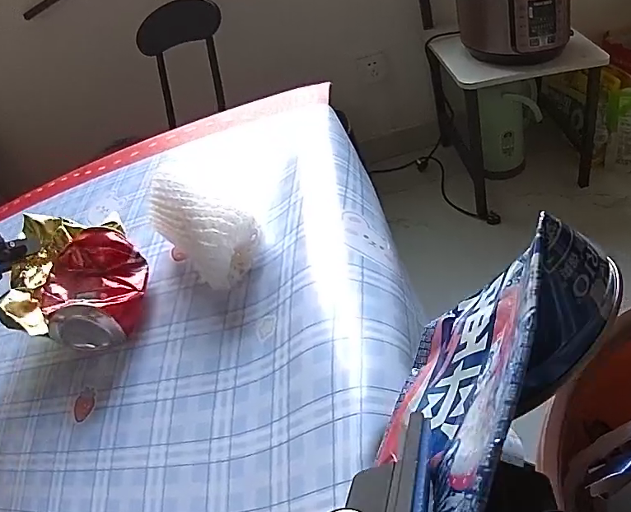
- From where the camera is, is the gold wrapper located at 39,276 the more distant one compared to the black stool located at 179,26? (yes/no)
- no
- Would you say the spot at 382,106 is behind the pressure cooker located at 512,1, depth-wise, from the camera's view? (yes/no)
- yes
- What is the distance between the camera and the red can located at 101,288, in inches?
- around 15.8 in
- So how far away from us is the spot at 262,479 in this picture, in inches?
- around 10.4 in
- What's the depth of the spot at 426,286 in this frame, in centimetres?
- around 125.8 cm
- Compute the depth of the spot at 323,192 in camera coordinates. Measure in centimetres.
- around 40.8 cm
